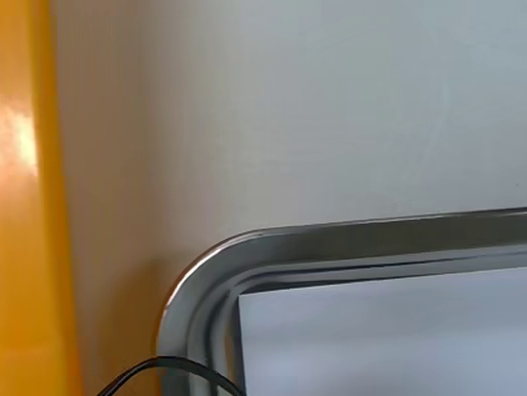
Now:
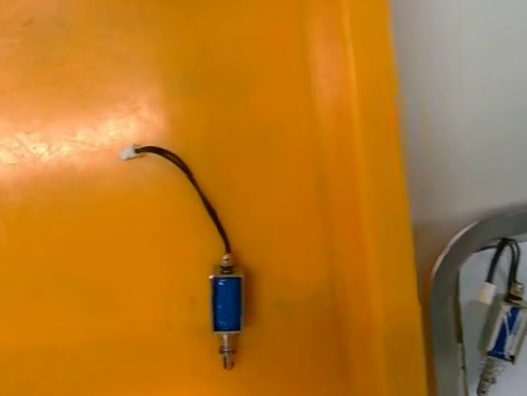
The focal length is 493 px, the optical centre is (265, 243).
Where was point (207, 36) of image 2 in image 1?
out of view
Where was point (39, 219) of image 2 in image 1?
out of view
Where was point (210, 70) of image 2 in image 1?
out of view
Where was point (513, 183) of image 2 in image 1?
[312, 207]
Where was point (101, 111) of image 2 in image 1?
out of view
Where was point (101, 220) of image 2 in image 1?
out of view
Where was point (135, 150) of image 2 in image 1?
out of view
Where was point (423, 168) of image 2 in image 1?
[194, 177]
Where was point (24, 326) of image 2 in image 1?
out of view
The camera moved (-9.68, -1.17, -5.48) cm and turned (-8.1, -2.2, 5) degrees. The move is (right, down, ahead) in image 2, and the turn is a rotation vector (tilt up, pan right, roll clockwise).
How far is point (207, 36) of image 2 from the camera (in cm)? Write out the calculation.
In image 1: out of view, so can't triangulate
Depth ~ 21.5 cm
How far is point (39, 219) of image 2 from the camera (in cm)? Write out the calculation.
In image 1: out of view, so can't triangulate
Depth ~ 22.7 cm
